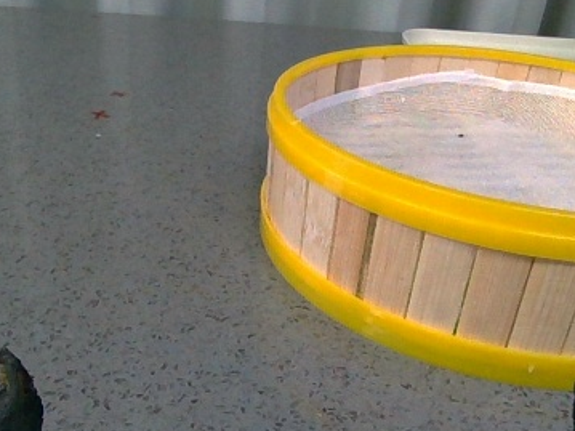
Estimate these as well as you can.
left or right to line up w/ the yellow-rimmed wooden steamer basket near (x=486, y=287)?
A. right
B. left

A.

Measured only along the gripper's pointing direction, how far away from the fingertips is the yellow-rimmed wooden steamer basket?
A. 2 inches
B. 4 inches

B.

